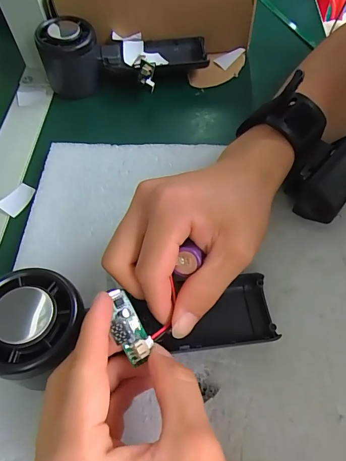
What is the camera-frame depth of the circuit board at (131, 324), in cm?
17.6
